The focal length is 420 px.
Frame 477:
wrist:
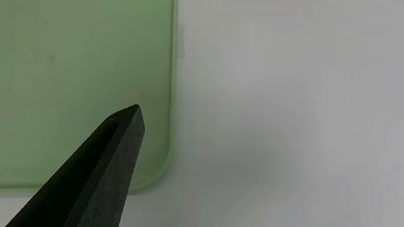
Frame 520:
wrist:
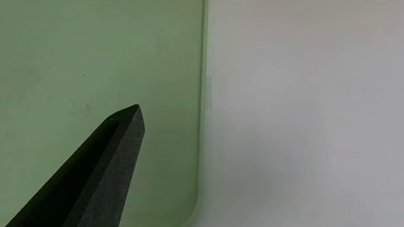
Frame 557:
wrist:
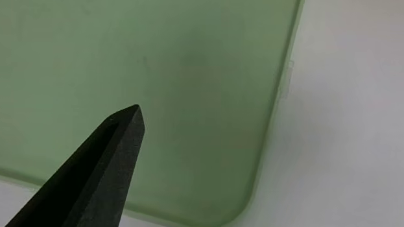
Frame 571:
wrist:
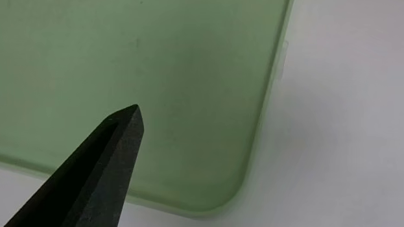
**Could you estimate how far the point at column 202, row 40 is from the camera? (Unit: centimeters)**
32.6 cm

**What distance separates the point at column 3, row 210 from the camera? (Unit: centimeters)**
32.3 cm

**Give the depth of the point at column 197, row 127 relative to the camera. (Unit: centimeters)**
31.0 cm

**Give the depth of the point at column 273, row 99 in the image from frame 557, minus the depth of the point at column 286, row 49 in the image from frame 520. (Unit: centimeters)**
-6.6 cm

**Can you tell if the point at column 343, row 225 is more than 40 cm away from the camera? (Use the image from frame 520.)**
No

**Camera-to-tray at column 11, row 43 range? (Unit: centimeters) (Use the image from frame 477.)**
39.1 cm

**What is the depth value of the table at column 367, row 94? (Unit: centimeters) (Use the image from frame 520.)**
35.0 cm

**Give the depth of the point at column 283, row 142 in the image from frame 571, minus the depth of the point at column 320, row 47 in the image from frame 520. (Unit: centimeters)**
-7.8 cm

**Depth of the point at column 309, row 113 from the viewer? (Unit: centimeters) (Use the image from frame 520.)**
35.5 cm

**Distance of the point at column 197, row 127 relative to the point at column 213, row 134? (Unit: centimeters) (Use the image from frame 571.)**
1.3 cm

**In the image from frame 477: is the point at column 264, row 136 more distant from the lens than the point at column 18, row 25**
No

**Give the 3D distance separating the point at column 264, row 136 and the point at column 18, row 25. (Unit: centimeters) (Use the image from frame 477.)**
23.4 cm

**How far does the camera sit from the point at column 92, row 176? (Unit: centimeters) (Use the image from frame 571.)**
9.5 cm

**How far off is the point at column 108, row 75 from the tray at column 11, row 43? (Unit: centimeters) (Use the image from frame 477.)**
9.3 cm

